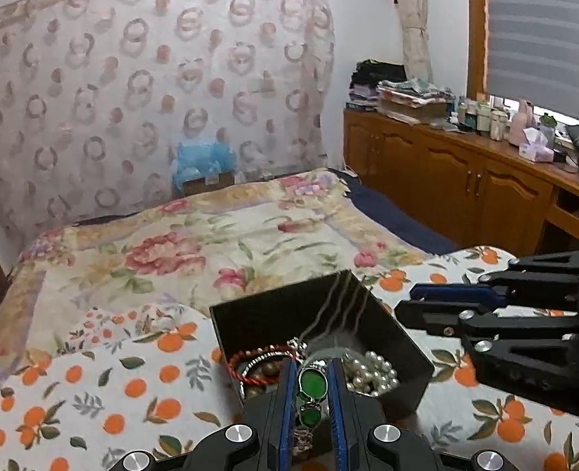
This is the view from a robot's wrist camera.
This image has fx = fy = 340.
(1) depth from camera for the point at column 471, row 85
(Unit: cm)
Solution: ~164cm
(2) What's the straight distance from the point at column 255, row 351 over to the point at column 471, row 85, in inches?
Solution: ~80in
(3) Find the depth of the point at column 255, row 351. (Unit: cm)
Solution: ~28cm
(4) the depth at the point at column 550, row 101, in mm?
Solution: ~1239mm
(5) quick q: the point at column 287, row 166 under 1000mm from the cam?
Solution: no
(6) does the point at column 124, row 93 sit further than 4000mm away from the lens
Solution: no
